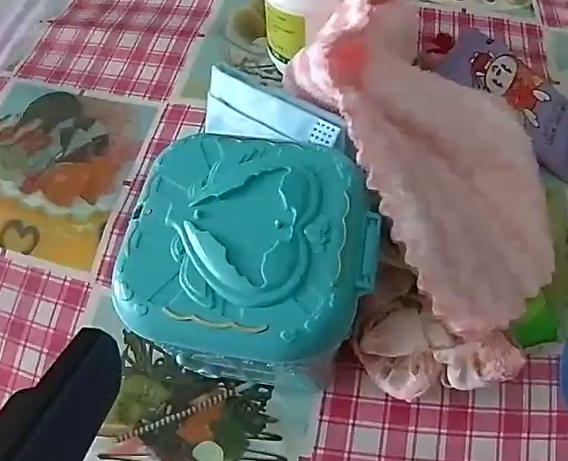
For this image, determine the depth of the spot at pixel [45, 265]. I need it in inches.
roughly 10.3 in
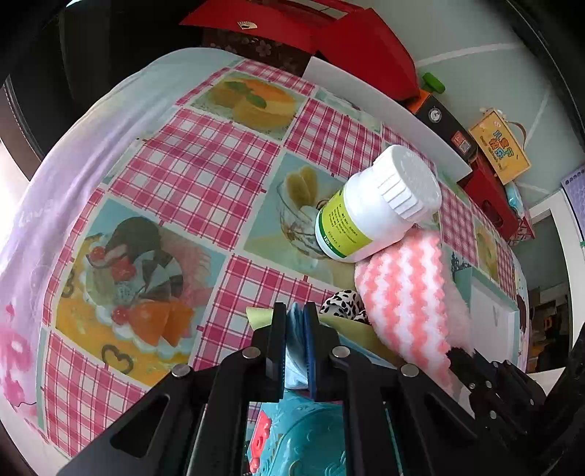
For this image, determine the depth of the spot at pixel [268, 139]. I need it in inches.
roughly 8.5 in
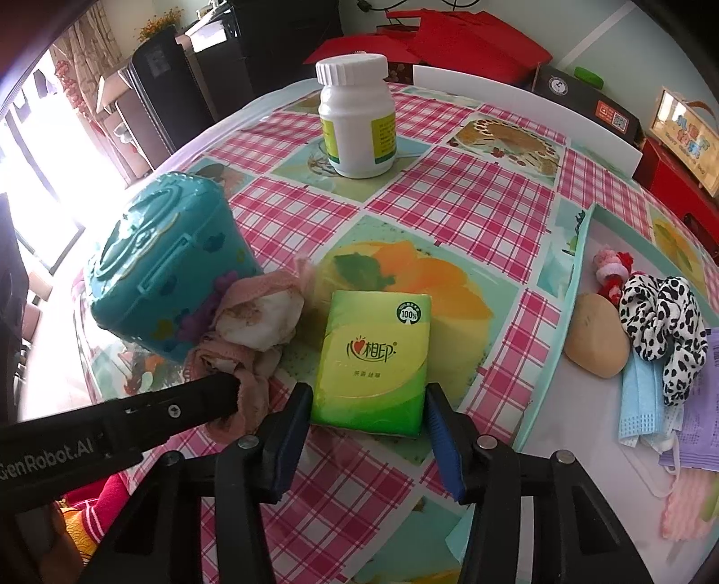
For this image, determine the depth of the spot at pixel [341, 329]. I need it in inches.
roughly 4.8 in
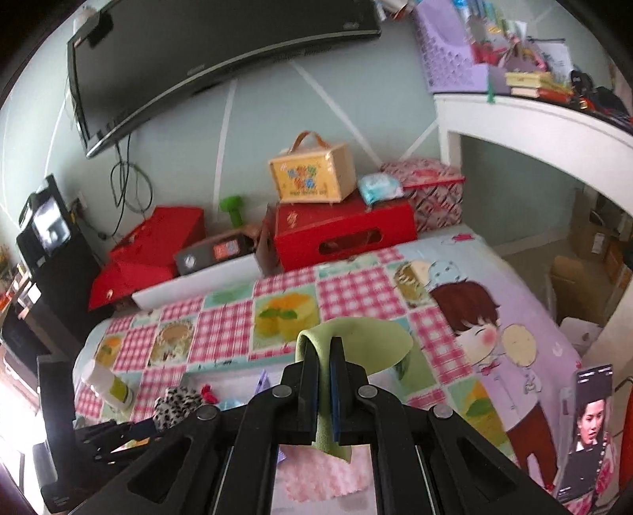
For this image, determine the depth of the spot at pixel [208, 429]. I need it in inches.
roughly 2.3 in
